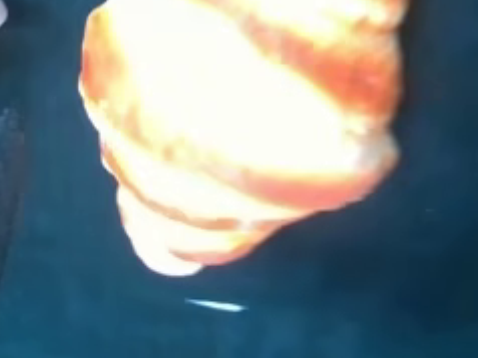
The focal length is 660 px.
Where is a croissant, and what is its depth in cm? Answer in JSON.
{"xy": [242, 71], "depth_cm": 13.7}
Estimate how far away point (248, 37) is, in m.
0.135
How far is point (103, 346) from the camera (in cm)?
25.4
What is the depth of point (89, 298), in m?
0.240
